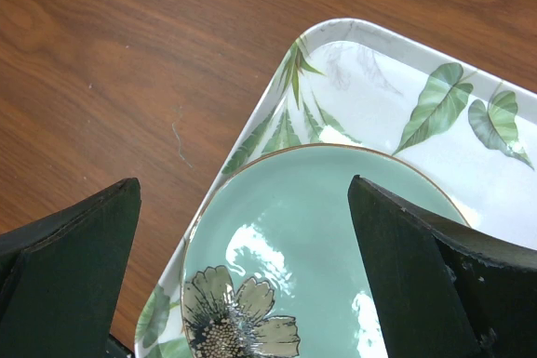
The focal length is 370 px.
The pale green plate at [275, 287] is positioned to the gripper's right.
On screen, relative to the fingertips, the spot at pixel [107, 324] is lower.
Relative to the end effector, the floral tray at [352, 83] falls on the right.
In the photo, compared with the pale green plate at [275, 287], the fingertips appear higher.
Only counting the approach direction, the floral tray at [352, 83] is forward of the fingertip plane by 4.9 in.
